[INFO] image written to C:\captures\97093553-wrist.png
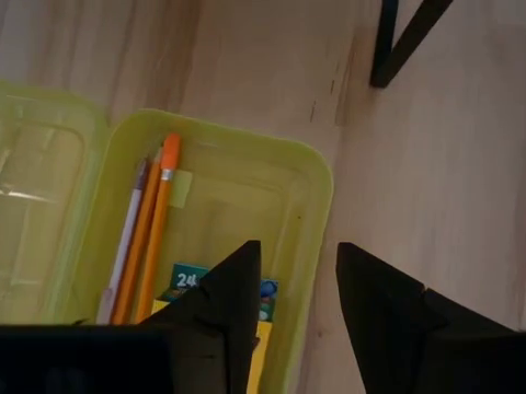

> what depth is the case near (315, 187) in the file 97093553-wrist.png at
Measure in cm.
24.0 cm
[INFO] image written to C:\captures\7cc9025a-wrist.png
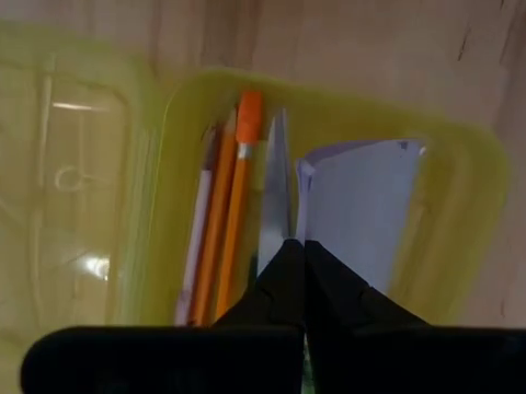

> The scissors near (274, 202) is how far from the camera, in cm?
17.5 cm
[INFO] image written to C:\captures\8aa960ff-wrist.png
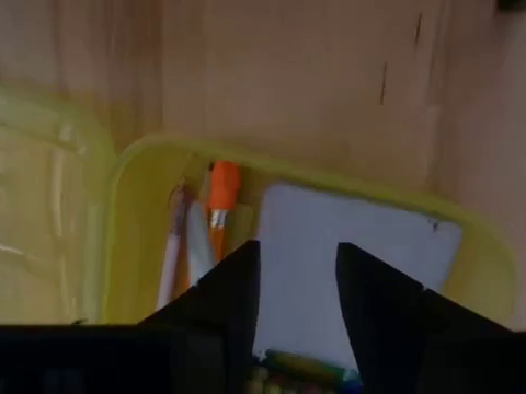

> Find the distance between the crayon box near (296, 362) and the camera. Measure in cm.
16.3 cm
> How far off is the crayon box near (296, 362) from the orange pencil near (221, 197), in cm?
8.4 cm
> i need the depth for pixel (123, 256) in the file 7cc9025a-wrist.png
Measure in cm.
20.4 cm
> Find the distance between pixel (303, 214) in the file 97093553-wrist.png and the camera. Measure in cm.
23.9 cm
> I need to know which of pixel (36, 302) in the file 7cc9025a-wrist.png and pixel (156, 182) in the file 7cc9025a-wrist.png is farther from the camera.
Pixel (36, 302) in the file 7cc9025a-wrist.png
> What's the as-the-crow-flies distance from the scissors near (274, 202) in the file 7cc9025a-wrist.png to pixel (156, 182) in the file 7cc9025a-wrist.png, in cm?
6.2 cm
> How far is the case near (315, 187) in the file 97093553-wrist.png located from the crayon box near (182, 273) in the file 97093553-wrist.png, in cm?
10.6 cm
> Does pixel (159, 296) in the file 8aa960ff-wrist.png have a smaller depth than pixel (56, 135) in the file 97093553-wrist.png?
Yes
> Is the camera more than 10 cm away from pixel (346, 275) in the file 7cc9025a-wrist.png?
No
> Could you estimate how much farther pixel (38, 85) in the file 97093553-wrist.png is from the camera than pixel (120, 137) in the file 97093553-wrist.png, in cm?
3.5 cm
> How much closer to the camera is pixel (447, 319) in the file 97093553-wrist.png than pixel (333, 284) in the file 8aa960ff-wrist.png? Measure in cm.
9.0 cm
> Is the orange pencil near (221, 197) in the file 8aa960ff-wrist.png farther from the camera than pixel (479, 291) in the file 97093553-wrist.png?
No
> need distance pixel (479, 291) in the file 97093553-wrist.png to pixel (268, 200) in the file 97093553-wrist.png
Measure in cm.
15.2 cm
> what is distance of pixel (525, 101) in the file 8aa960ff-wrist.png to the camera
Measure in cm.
12.2 cm
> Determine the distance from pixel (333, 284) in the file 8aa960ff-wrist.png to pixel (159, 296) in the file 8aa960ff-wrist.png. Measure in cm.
8.3 cm
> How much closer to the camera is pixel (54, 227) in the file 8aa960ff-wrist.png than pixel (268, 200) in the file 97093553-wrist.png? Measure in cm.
6.0 cm
